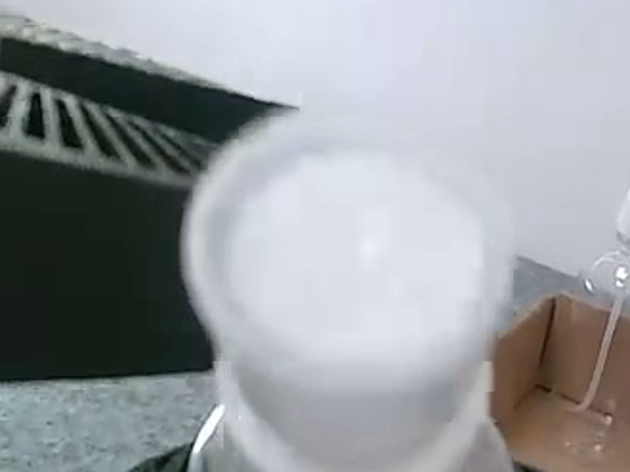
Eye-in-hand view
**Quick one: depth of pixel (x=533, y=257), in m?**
Close to 0.540 m.

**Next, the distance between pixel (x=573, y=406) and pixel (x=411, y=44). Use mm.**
Close to 262 mm.

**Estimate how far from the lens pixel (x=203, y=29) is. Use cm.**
67.9 cm from the camera.

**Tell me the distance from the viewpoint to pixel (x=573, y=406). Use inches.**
Maybe 15.6 in.

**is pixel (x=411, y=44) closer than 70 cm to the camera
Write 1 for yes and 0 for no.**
1

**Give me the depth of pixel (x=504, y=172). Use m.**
That's 0.535 m.

